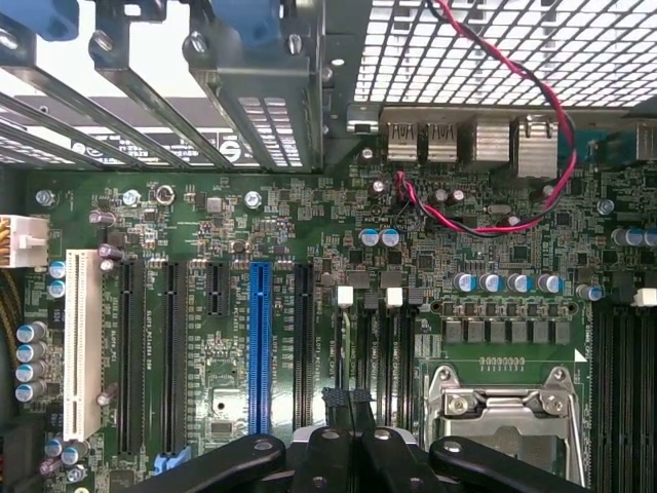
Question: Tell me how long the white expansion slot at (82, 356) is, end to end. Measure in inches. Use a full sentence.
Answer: At full length, the white expansion slot at (82, 356) measures close to 3.4 inches.

